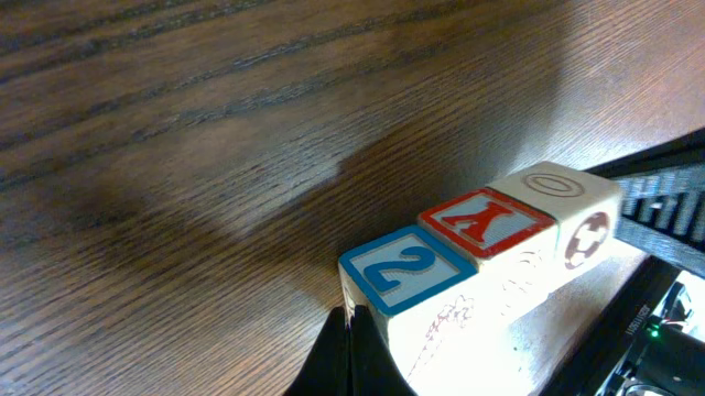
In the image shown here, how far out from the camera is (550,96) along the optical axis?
0.15 meters

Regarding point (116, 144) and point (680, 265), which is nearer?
point (116, 144)

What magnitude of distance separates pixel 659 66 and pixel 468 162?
187mm

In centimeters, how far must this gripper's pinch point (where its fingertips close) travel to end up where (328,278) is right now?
1.8

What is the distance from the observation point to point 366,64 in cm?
9.3

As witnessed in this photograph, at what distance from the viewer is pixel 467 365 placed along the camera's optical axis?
19.2 centimetres

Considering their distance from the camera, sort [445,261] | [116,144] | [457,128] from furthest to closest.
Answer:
[457,128] → [445,261] → [116,144]

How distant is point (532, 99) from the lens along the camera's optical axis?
146 mm

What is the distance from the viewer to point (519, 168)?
15.8 cm

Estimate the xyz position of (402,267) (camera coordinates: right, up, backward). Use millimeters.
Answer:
(13, -19, -100)

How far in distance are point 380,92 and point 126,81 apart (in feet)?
0.20

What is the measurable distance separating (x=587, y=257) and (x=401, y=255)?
0.07 metres

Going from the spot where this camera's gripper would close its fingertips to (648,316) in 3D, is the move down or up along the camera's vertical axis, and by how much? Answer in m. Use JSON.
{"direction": "down", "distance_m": 0.083}

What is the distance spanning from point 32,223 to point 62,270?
0.01 m

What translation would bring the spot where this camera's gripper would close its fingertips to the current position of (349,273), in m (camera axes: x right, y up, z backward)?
(0.000, 0.013, -0.005)

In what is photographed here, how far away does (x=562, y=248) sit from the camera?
111mm

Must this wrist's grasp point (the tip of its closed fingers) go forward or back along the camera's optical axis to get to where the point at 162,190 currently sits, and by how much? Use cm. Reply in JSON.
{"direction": "back", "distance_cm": 2.2}

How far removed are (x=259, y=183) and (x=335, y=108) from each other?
0.03m

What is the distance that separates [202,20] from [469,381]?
0.21m

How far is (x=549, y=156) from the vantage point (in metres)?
0.17

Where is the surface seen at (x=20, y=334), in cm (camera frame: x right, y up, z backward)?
(-6.2, -2.5, -6.6)

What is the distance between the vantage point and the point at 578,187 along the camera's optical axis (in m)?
0.12

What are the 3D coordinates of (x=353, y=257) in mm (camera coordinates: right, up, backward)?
(0, -18, -106)

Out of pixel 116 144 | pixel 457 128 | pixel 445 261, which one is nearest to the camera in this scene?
pixel 116 144

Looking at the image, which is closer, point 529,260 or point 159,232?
point 159,232

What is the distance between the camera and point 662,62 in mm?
224

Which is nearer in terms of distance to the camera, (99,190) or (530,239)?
(99,190)
